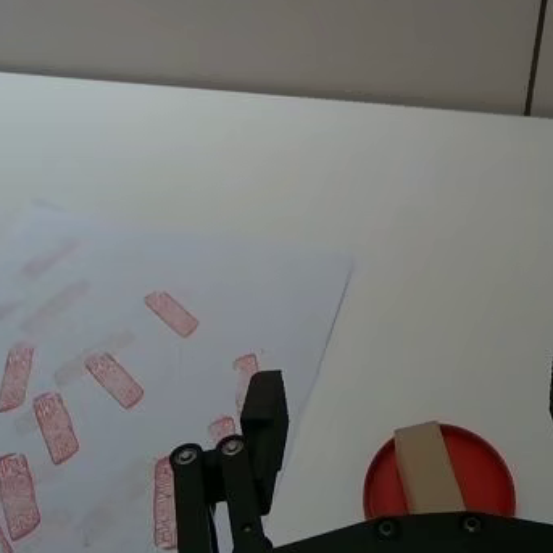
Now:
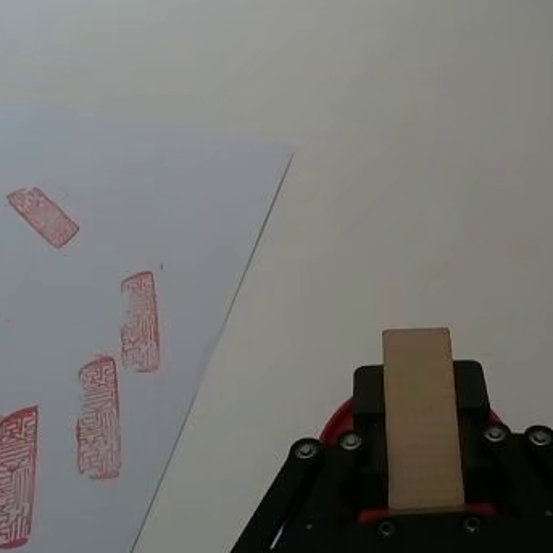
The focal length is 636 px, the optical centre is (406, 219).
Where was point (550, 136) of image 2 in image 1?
out of view
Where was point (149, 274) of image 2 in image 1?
[253, 356]
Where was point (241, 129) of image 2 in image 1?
[314, 244]
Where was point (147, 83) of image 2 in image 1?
[240, 208]
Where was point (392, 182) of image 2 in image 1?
[431, 283]
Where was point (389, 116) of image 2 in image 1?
[427, 231]
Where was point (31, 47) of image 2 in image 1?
[151, 182]
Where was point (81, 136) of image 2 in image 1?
[194, 251]
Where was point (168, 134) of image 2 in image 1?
[259, 248]
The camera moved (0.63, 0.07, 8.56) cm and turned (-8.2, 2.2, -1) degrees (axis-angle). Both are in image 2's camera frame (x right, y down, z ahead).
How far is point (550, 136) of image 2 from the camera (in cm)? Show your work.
Same point in image 1: out of view, so can't triangulate
Depth by eye ≈ 31.1 cm
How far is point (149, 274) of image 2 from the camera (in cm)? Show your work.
Same point in image 1: (253, 356)
Lens distortion: small
With the camera's turn undone = (253, 356) rotated by (8.2, -2.2, 1) degrees = (229, 261)
Disparity in x = 229 - 149 = 80 px
Pixels from centre = 229 - 406 = -177 px
Depth = (focal length · move right - pixels from centre · move ahead) / disparity = (636 · 0.63 - (-177) · 8.56) / 80 = (400.68 - (-1515.12)) / 80 = 1915.8 / 80 = 23.9 cm
